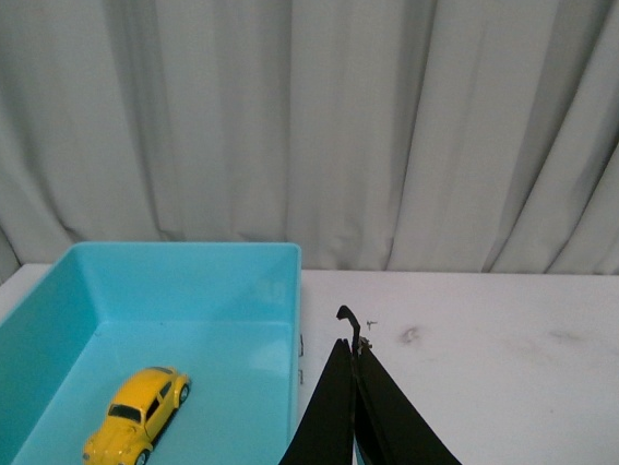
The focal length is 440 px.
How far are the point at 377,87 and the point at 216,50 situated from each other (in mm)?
164

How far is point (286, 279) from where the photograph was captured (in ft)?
1.52

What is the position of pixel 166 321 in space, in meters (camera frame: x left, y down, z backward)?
(0.163, 0.101, -0.488)

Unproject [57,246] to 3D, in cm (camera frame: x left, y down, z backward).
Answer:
(34.2, 1.9, -58.0)

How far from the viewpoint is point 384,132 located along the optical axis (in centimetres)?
47.6

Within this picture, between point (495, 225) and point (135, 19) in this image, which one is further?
point (495, 225)

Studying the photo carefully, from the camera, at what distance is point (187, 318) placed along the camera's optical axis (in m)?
0.49

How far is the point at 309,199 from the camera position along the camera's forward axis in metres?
0.52

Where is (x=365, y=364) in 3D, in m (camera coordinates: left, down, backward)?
(-0.011, 0.026, -0.087)

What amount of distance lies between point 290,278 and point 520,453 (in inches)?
10.35

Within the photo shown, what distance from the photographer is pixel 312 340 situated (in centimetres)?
47.7

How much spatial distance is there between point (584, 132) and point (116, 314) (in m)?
0.55

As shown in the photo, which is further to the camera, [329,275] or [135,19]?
[329,275]

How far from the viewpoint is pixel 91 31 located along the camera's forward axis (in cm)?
41.4

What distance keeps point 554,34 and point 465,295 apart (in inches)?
11.80

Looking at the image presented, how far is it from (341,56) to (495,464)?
0.39m

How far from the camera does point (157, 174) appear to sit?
51.4 cm

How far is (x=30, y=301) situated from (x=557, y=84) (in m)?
0.56

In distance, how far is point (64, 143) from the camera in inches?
19.34

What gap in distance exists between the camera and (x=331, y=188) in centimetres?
51.3

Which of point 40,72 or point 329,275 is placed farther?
point 329,275
